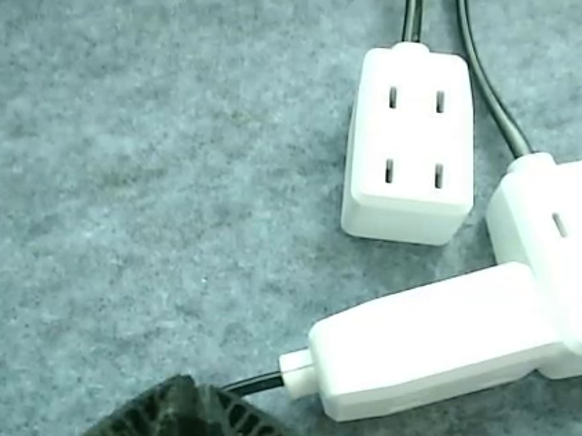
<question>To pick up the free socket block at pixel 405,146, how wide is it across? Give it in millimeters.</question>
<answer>In reality, the free socket block at pixel 405,146 is 30mm wide.</answer>
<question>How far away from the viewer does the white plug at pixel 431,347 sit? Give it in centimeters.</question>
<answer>The white plug at pixel 431,347 appears at a camera distance of 12.8cm.</answer>
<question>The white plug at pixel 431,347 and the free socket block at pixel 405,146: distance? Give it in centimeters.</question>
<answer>Measured point to point, the white plug at pixel 431,347 and the free socket block at pixel 405,146 are 5.3cm apart.</answer>
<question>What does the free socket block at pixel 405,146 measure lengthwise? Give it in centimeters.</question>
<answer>The estimated length of the free socket block at pixel 405,146 is 5.4cm.</answer>
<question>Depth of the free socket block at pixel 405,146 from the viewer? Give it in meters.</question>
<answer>The free socket block at pixel 405,146 sits 0.153m from the camera.</answer>
